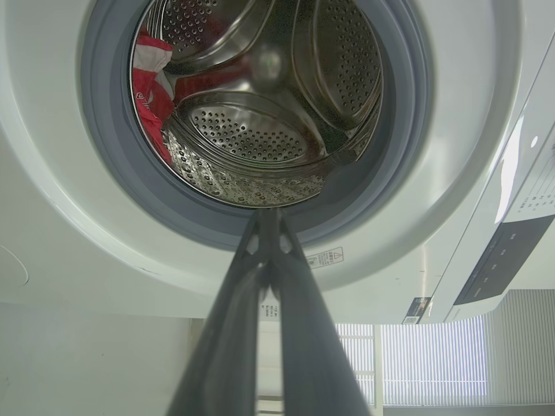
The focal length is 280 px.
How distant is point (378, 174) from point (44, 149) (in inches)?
14.85

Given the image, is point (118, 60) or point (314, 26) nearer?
point (118, 60)

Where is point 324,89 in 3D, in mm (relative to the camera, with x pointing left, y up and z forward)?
(-101, 260, 623)

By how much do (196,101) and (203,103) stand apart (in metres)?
0.018

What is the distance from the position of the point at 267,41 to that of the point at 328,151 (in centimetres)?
28.7

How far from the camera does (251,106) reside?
2.198 feet

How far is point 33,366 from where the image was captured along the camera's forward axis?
58.4cm

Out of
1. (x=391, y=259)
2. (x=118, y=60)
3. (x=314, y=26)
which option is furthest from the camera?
(x=314, y=26)

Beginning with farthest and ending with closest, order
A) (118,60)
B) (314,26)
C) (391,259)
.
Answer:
(314,26)
(391,259)
(118,60)

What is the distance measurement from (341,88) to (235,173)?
12.80 inches

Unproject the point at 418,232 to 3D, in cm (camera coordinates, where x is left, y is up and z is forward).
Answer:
(-17.1, -3.0, 34.9)

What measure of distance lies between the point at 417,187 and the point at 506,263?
0.621 feet

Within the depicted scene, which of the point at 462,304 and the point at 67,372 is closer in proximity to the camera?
the point at 462,304

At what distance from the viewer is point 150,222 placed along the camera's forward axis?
1.228 feet

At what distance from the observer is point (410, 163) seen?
12.19 inches

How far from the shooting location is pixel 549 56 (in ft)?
0.762

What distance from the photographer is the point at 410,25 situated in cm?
23.8

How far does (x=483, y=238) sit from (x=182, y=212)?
37.8 centimetres

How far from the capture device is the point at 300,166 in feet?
2.495

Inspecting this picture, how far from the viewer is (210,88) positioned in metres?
0.648

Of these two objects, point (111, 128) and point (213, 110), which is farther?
point (213, 110)

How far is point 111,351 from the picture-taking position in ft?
2.826

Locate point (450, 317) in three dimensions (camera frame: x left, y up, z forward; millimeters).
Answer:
(-266, -169, 442)
